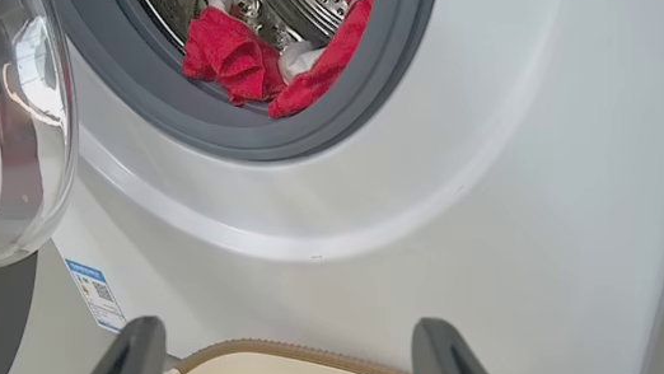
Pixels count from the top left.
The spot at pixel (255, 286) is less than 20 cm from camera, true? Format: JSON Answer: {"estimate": false}
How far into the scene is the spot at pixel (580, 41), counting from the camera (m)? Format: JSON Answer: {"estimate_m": 0.294}
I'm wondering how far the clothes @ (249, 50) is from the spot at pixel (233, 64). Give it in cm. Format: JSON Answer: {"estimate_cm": 1.7}
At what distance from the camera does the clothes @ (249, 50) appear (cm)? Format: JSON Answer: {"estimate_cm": 50.8}
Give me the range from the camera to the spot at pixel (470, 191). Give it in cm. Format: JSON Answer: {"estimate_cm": 36.6}
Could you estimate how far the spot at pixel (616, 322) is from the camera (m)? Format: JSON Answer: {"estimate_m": 0.367}
